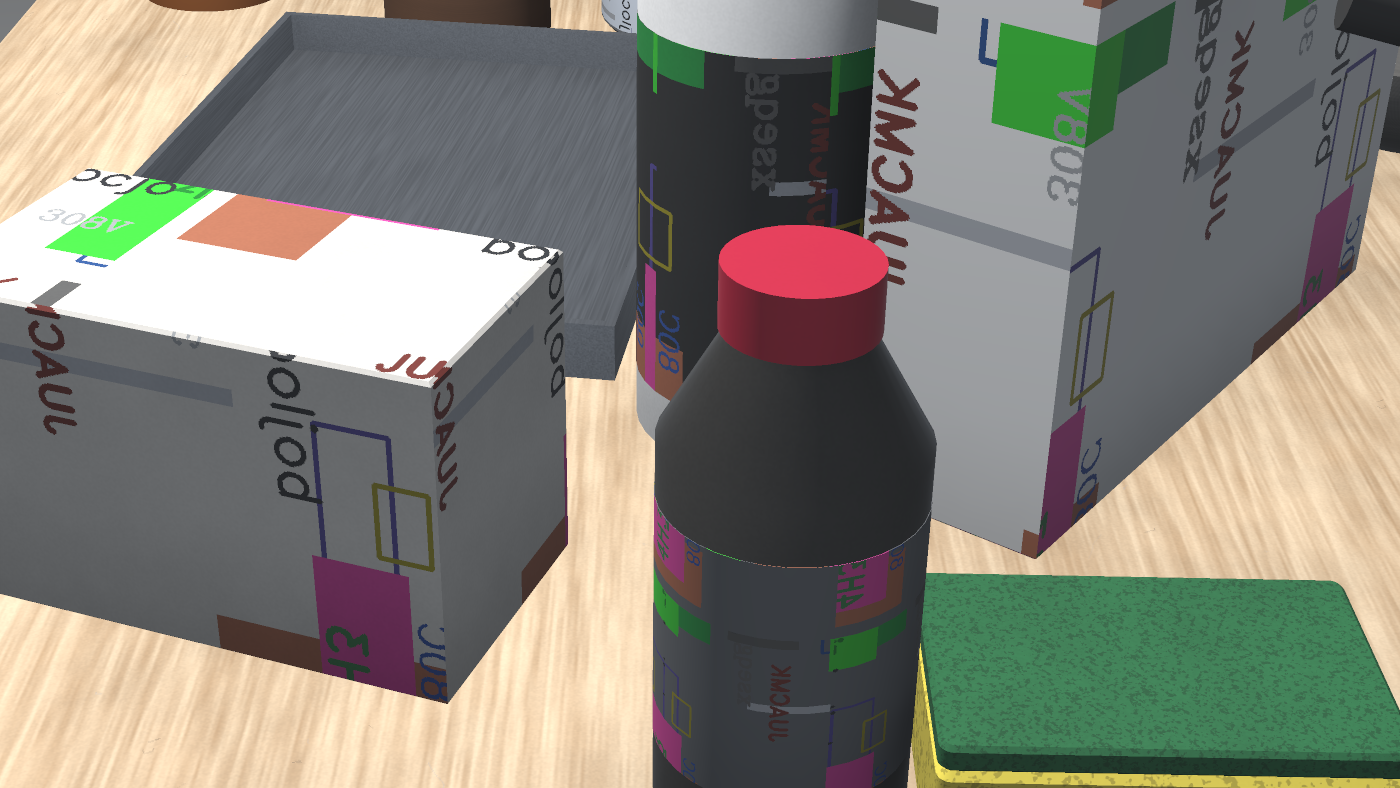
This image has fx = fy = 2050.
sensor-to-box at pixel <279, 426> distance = 41.8 centimeters.
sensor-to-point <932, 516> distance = 50.5 centimeters.
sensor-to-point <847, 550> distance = 36.3 centimeters.
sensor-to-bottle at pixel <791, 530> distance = 35.9 centimeters.
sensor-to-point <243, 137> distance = 70.3 centimeters.
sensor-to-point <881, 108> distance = 46.7 centimeters.
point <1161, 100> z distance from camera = 46.5 centimeters.
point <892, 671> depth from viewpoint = 38.4 centimeters.
